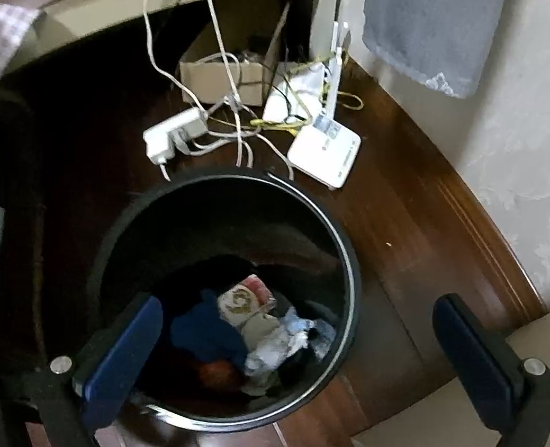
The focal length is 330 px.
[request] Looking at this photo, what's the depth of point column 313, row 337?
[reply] ~0.420 m
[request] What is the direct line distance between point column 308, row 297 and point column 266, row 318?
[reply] ~0.076 m
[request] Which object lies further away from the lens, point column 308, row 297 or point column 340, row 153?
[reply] Point column 340, row 153
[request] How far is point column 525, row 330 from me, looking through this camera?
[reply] ~0.387 m
